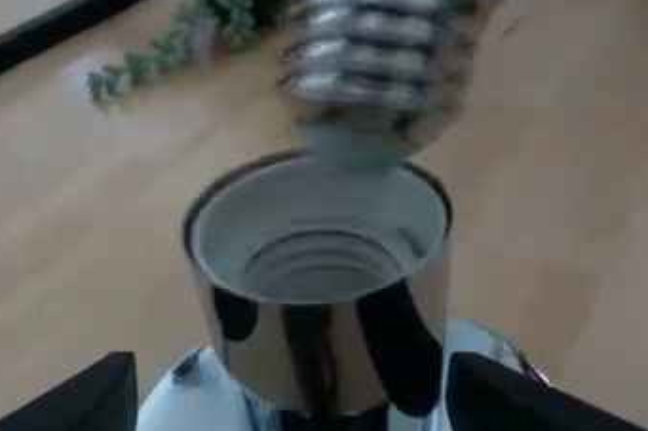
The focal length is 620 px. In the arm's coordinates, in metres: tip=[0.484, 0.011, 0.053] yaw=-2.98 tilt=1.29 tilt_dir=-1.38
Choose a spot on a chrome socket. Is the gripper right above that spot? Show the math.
Chrome socket: pixel (324, 333)
Going straight down, the gripper lands at: (291, 378)
Gap right in the picture ≈ 0.005 m
Gap up in the picture ≈ -0.015 m (measured in the arm's xy plane; from this camera angle, the point appears above the landing spot)
Picture right, in the arm's axes = (cos(yaw), sin(yaw)) = (cos(-2.98), sin(-2.98)) = (-0.987, -0.161)
Picture up, in the arm's axes = (-sin(yaw), cos(yaw)) = (0.161, -0.987)
Move = gap right × picture right + gap up × picture up = 0.005 × (-0.987, -0.161) + (-0.015) × (0.161, -0.987) = (-0.007, 0.014) m
New position = tip + move = (0.484, 0.011) + (-0.007, 0.014) = (0.477, 0.025) m
Distance to move = √((-0.007)² + 0.014²) = 0.016 m
Lined up (within 0.02 m)? 0.016 < 0.02, so yes
